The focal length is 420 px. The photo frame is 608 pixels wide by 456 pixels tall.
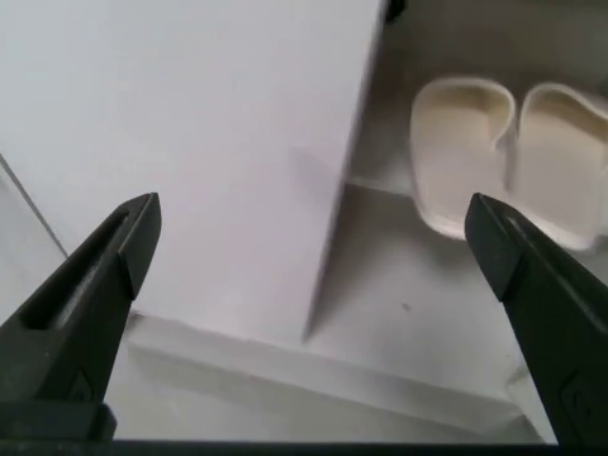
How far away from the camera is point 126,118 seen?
0.948 ft

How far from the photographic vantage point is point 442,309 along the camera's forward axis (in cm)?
55.5

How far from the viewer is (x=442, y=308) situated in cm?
55.6

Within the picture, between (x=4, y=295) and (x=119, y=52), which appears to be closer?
(x=119, y=52)

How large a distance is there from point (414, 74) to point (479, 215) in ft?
1.360

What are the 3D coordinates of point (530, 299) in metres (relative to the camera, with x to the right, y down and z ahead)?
(0.054, 0.017, 0.100)

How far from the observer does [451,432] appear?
2.053ft

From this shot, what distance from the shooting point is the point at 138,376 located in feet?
2.053

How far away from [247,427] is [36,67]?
0.536 meters

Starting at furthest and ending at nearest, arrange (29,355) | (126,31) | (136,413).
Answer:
(136,413)
(126,31)
(29,355)

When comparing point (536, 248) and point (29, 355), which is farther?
point (536, 248)

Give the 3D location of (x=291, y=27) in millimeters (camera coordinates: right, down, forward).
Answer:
(-7, -108, 217)

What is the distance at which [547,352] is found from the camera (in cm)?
9.3

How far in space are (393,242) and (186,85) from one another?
16.40 inches

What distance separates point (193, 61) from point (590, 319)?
9.32 inches

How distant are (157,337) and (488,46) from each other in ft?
2.027

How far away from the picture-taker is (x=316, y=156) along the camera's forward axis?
284mm

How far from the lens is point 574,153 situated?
0.406 meters

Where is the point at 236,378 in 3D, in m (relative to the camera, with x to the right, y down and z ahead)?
(-0.108, 0.235, 0.639)

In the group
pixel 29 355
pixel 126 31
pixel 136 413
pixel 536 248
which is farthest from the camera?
pixel 136 413

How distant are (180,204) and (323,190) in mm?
133

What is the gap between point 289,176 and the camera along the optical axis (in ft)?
1.001
